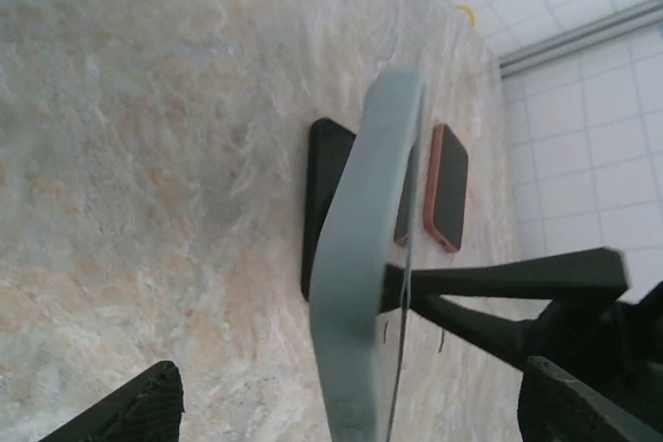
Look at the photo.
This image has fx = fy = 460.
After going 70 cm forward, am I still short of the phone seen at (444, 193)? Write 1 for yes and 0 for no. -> 0
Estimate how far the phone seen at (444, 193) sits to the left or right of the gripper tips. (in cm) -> Right: 11 cm
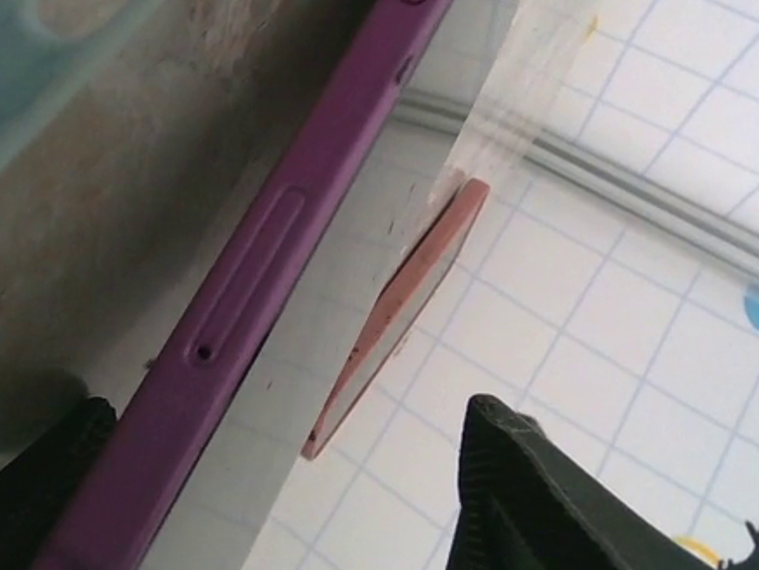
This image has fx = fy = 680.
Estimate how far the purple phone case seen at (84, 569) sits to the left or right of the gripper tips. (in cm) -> Left: 2 cm
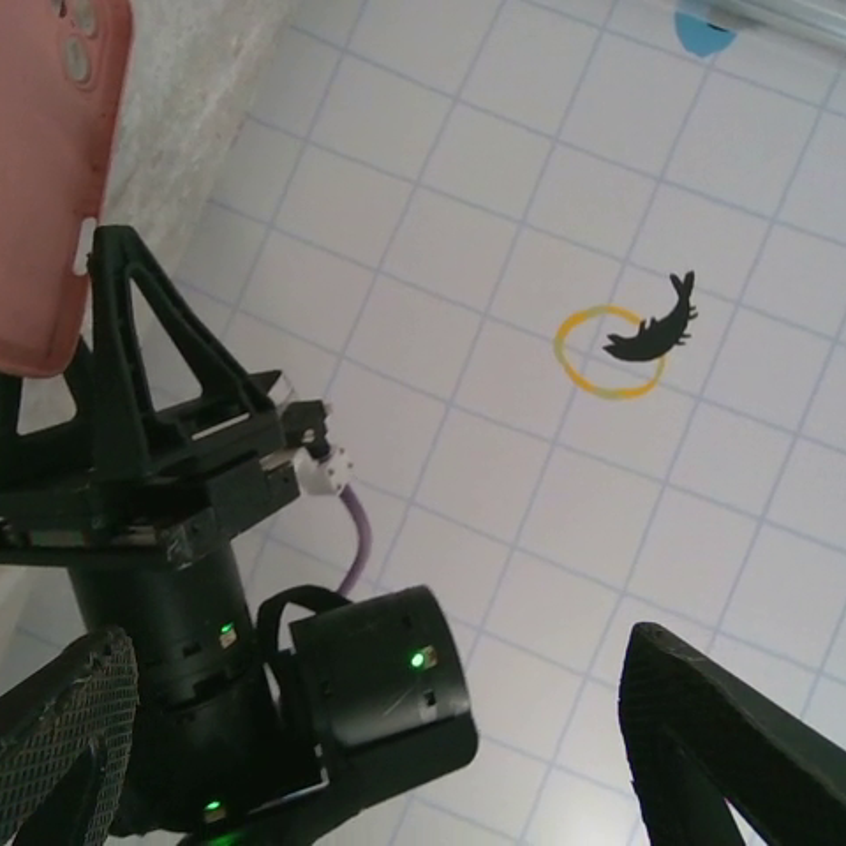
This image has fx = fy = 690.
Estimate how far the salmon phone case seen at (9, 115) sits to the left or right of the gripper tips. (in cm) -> Left: 12 cm
